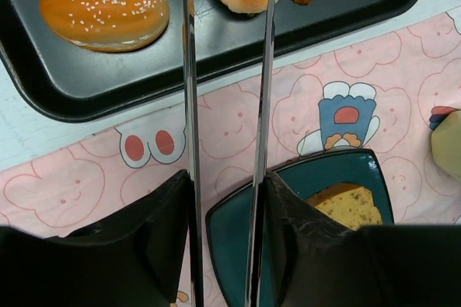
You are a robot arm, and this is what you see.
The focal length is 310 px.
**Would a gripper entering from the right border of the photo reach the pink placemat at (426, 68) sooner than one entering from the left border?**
yes

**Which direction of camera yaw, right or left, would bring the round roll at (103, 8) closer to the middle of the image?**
left

